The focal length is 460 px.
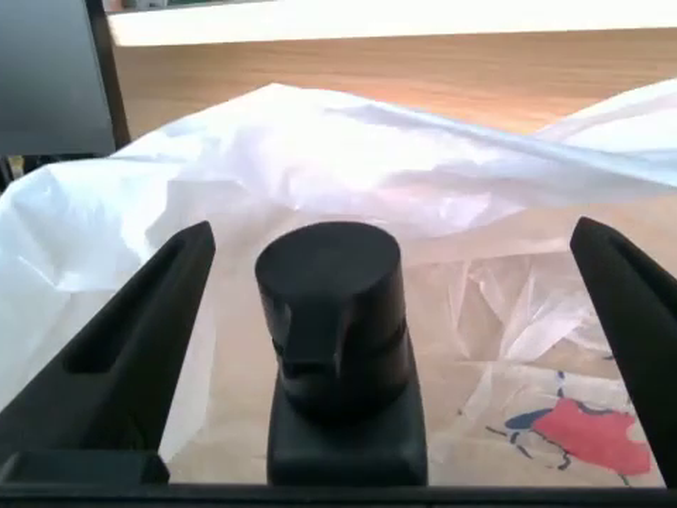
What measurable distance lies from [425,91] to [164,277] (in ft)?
0.764

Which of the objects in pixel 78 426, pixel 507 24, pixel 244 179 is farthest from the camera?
pixel 507 24

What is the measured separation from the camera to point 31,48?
11.39 inches

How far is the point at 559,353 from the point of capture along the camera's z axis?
0.232 metres

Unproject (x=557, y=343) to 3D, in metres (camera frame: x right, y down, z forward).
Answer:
(0.114, 0.047, 0.235)

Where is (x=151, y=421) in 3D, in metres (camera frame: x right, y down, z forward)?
(-0.034, 0.030, 0.086)

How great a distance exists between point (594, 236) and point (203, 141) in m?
0.103

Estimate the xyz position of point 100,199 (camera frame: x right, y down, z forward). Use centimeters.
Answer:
(-5.7, -1.3, 11.5)

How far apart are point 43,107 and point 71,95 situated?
2.3 cm

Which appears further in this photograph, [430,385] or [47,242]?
[430,385]

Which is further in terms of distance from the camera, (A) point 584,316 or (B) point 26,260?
(A) point 584,316

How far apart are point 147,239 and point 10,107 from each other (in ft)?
0.855

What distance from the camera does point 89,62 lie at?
28.4cm

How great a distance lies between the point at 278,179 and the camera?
13.4cm

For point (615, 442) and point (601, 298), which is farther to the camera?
point (615, 442)

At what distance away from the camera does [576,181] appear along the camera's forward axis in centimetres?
12.1

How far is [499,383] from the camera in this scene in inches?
8.97

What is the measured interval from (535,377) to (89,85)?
0.304 metres

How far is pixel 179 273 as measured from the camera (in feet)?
0.331

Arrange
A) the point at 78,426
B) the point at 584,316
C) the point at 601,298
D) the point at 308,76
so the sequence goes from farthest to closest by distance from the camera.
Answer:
the point at 308,76, the point at 584,316, the point at 601,298, the point at 78,426

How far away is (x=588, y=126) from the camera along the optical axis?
5.24 inches

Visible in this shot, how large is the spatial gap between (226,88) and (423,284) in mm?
238

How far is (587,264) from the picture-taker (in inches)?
4.57
